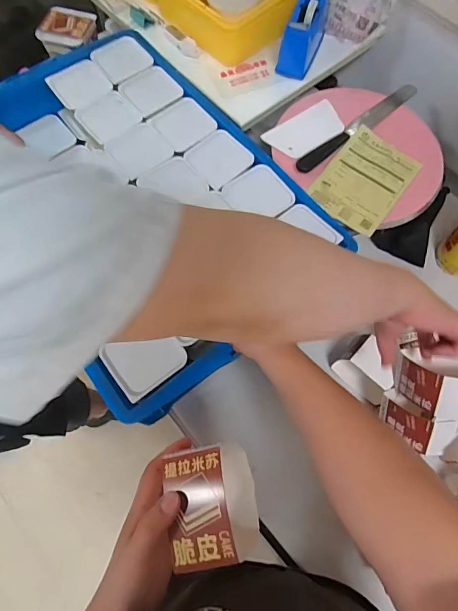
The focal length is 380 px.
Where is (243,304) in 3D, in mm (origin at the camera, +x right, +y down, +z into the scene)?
(9, -1, 257)

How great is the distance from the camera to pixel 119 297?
20.3 centimetres

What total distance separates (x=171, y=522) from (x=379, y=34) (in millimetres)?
928

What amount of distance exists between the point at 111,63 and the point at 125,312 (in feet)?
2.31

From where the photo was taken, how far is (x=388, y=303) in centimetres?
36.9

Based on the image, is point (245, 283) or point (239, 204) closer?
point (245, 283)

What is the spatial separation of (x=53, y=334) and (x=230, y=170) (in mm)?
509

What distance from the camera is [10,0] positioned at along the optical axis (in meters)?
1.62

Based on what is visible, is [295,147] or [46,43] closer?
[295,147]

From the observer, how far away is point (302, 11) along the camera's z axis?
0.67m

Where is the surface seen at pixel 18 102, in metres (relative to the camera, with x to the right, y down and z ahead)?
(-0.383, -0.368, 0.698)

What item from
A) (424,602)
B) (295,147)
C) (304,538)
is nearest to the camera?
(424,602)

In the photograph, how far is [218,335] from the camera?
0.858 ft

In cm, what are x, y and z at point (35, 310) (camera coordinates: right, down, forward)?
(-9.2, 0.2, 18.4)

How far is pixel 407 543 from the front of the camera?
27.4 centimetres

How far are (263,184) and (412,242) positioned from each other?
1.156 feet

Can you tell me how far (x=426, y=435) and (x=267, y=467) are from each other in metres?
0.25

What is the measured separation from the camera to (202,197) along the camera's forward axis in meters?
0.62

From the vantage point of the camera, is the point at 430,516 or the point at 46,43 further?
the point at 46,43

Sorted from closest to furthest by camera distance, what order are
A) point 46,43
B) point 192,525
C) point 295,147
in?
1. point 192,525
2. point 295,147
3. point 46,43

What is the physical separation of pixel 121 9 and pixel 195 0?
0.640 feet

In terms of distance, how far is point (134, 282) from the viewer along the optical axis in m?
0.21

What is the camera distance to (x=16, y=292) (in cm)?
17.3
